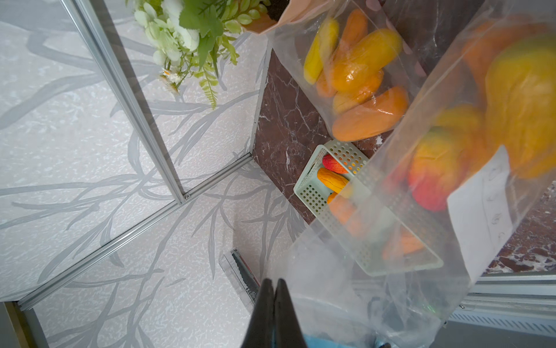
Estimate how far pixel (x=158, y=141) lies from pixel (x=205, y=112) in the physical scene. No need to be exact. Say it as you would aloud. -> One hundred fifty-eight millimetres
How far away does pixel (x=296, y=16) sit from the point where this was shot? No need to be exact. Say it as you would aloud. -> Two hundred ninety-eight millimetres
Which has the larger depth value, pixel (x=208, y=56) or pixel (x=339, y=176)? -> Pixel (x=339, y=176)
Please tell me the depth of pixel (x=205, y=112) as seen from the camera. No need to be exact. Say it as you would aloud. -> Six hundred twelve millimetres
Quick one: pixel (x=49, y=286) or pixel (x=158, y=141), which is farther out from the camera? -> Pixel (x=49, y=286)
